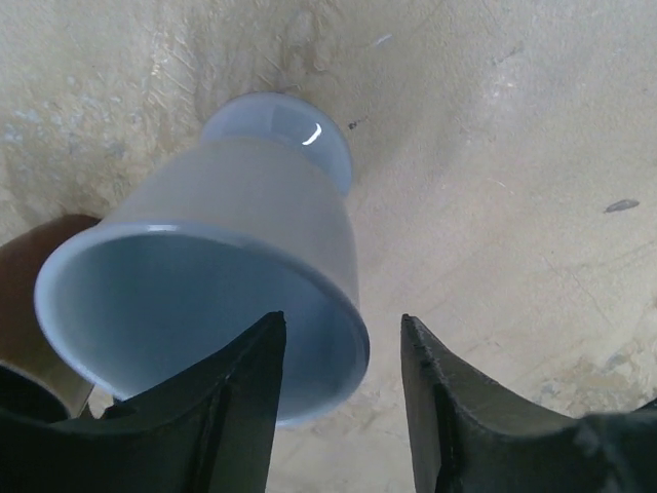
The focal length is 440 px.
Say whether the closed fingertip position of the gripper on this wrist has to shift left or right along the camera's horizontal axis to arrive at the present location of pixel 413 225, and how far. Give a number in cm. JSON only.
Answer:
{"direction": "right", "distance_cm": 3.5}

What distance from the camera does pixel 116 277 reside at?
0.13 m

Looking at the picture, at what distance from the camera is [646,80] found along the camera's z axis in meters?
0.15

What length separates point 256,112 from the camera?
0.18 meters

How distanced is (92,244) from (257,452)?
62mm

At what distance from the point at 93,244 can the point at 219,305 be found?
0.07m

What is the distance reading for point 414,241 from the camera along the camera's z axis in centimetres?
21.2

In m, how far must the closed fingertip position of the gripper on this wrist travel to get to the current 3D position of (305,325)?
0.01

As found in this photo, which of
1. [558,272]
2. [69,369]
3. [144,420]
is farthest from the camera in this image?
[558,272]

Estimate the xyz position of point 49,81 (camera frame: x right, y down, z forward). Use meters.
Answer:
(-0.107, -0.063, 0.179)

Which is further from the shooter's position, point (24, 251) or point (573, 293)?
point (573, 293)

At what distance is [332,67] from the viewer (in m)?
0.16

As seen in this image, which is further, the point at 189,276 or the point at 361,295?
the point at 361,295

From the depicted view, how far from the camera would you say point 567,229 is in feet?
0.65

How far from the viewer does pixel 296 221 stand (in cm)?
11.1

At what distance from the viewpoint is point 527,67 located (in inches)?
6.07

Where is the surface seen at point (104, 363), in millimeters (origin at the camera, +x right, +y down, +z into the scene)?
(-66, 34, 135)

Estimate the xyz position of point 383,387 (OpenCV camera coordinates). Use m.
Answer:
(0.038, 0.096, 0.297)

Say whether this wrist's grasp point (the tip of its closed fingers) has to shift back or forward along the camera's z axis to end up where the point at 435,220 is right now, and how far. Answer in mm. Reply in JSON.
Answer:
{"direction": "forward", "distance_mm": 54}

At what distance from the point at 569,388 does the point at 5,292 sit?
31.0cm

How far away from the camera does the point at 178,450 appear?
6.4 centimetres

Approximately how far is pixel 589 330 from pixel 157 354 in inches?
8.94

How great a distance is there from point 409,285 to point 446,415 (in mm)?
160

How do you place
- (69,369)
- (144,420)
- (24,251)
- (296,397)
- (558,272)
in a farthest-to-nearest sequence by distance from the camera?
1. (558,272)
2. (24,251)
3. (69,369)
4. (296,397)
5. (144,420)

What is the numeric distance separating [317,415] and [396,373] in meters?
0.16

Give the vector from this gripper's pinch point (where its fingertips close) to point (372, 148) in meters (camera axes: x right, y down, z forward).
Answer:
(0.013, -0.066, 0.034)
